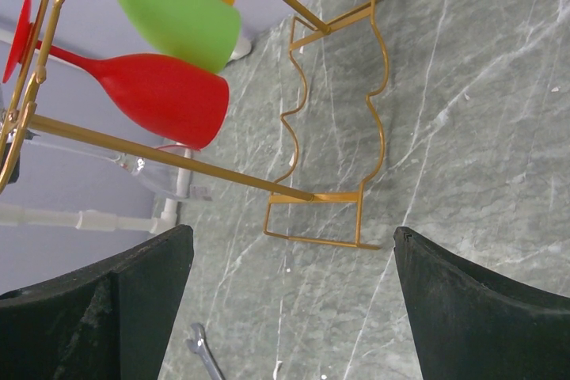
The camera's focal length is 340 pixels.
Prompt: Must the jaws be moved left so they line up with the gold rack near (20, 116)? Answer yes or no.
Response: Yes

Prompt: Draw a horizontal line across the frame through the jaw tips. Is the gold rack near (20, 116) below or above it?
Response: Above

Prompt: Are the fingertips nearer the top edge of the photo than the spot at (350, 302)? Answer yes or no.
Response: Yes

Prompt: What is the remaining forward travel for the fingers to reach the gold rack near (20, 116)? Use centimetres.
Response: 6.8

